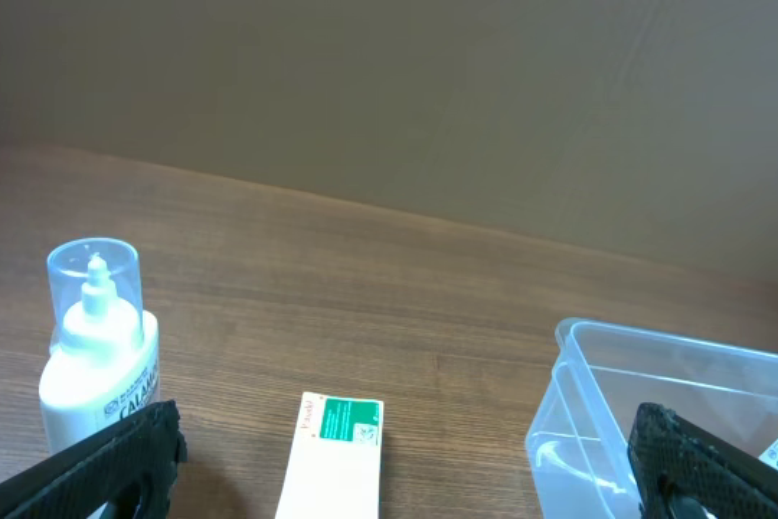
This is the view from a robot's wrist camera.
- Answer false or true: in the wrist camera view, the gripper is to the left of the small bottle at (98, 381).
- False.
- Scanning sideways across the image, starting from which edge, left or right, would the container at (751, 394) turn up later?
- Left.
